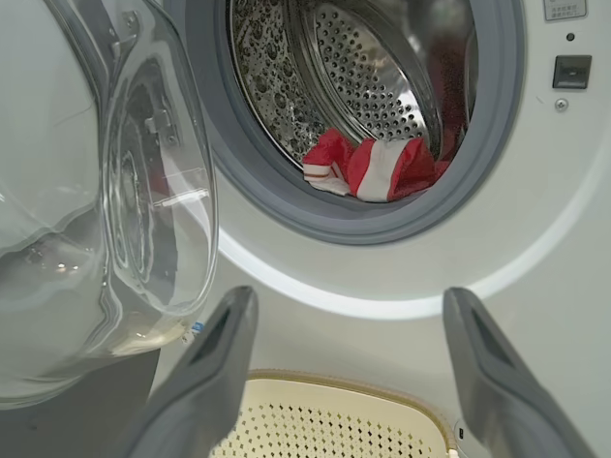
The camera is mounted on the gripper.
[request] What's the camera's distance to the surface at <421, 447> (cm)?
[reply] ~47.8 centimetres
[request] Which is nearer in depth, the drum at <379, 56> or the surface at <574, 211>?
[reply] the surface at <574, 211>
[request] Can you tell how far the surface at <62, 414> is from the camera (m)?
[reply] ~0.271 metres
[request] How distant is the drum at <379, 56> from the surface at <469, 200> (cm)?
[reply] ~42.1 centimetres
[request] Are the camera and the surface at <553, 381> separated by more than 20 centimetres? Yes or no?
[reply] yes
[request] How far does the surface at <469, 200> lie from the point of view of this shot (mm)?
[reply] ~379 millimetres
